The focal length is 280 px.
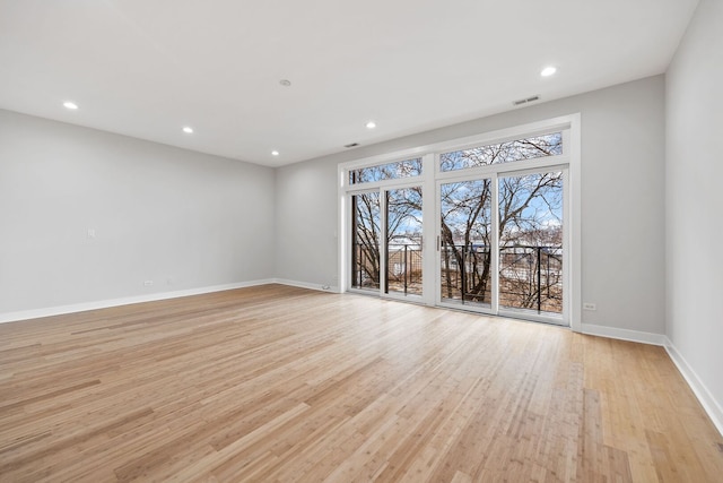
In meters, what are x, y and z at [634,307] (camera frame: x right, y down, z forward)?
(2.89, 0.69, 2.98)

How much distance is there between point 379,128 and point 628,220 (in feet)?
10.9

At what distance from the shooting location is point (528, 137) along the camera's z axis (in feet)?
12.1

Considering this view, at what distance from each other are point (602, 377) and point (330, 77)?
3652 millimetres

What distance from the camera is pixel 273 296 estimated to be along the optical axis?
521 centimetres

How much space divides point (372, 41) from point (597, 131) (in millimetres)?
2717

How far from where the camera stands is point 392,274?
17.2 ft

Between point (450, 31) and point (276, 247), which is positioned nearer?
point (450, 31)

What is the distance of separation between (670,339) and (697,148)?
5.91 ft

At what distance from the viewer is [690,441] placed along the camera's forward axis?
1.52m

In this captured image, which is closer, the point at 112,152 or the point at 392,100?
the point at 392,100

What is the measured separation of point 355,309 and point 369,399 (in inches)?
94.7

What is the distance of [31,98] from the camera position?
11.2 feet

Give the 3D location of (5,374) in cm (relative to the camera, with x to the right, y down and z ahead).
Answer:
(-289, 108, 228)

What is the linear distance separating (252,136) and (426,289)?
382cm

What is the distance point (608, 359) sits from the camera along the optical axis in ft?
8.35

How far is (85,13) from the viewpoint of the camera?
2102 millimetres

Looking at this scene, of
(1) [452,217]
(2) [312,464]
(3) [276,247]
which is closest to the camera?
(2) [312,464]

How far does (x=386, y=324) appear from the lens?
3.57 m

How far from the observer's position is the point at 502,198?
396cm

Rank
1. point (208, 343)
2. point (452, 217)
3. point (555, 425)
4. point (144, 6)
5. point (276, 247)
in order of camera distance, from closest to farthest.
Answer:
point (555, 425) < point (144, 6) < point (208, 343) < point (452, 217) < point (276, 247)

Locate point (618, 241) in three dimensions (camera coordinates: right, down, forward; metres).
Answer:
(2.79, 0.00, 3.06)

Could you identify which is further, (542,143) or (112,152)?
(112,152)
